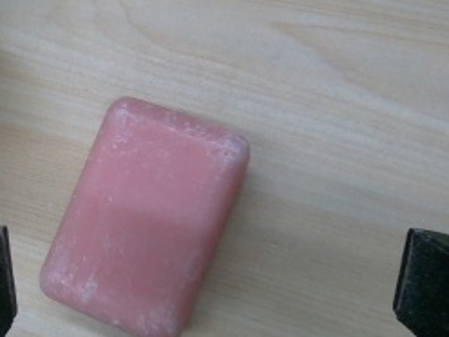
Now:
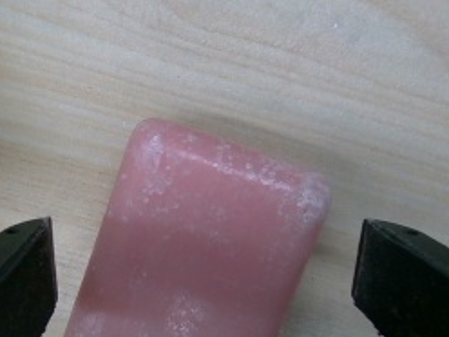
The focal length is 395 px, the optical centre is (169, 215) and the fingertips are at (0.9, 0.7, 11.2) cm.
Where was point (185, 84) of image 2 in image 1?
[155, 87]
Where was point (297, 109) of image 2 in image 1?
[237, 105]
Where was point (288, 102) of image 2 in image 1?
[230, 100]
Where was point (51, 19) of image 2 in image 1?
[63, 43]
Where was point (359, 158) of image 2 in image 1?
[283, 140]
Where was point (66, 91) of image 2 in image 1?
[68, 92]
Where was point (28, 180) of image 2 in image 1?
[34, 155]
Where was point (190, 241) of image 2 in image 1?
[144, 175]
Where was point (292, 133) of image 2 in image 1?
[233, 122]
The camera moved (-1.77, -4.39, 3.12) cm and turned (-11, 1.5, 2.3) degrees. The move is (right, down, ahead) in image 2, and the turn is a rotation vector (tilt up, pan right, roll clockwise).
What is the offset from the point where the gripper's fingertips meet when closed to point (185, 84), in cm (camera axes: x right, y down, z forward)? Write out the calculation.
Same point in image 1: (155, 87)
Lens distortion: small
With the camera's turn undone = (155, 87) rotated by (11, -1.5, -2.3) degrees = (136, -3)
Shift in y = -3 - 84 = -87 px
Pixels from centre = -3 - 215 = -218 px
Depth = (focal length * move down - pixels from centre * move ahead) / shift = (395 * (-4.39) - (-218) * 3.12) / (-87) = (-1734.05 - (-680.16)) / (-87) = -1053.89 / (-87) = 12.1 cm
Right of the camera = (x - centre x) * depth / focal length = (185 - 169) * 12.1 / 395 = 0.5 cm
Down from the camera = (y - centre y) * depth / focal length = (84 - 215) * 12.1 / 395 = -4.0 cm
From the fingertips = (right, down, depth) - fingertips = (0.5, -4.0, 12.1) - (0.9, 0.7, 11.2) = (-0.4, -4.7, 0.9) cm
Between the fingers? no
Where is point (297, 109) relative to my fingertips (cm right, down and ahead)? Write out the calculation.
Same point in image 1: (237, 105)
Lens distortion: small
With the camera's turn undone = (237, 105) rotated by (11, -1.5, -2.3) degrees = (225, 15)
Shift in y = 15 - 109 = -94 px
Pixels from centre = 15 - 215 = -200 px
Depth = (focal length * move down - pixels from centre * move ahead) / shift = (395 * (-4.39) - (-200) * 3.12) / (-94) = (-1734.05 - (-624)) / (-94) = -1110.05 / (-94) = 11.8 cm
Right of the camera = (x - centre x) * depth / focal length = (297 - 169) * 11.8 / 395 = 3.8 cm
Down from the camera = (y - centre y) * depth / focal length = (109 - 215) * 11.8 / 395 = -3.2 cm
From the fingertips = (right, down, depth) - fingertips = (3.8, -3.2, 11.8) - (0.9, 0.7, 11.2) = (2.9, -3.9, 0.6) cm
Between the fingers? no
